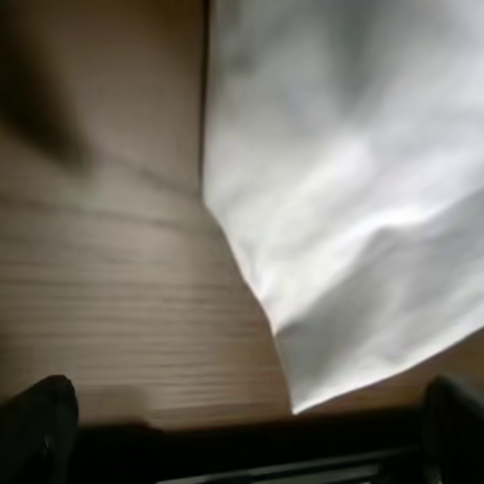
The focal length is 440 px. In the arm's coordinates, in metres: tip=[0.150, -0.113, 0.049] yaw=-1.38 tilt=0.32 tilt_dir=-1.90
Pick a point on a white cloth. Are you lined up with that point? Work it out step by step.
White cloth: at (441, 163)
Where the gripper would land: (196, 237)
Error right in the picture ≈ 0.087 m
Error up in the picture ≈ 0.018 m
Picture right, in the arm's axes = (cos(yaw), sin(yaw)) = (cos(-1.38), sin(-1.38)) = (0.190, -0.982)
Picture up, in the arm's axes = (-sin(yaw), cos(yaw)) = (0.982, 0.190)
Move = error right × picture right + error up × picture up = 0.087 × (0.190, -0.982) + 0.018 × (0.982, 0.190) = (0.034, -0.082) m
Target = tip + move = (0.150, -0.113) + (0.034, -0.082) = (0.184, -0.195) m
Length of the move = √(0.034² + (-0.082)²) = 0.089 m
Lined up (within 0.02 m)? 0.089 ≥ 0.02, so no
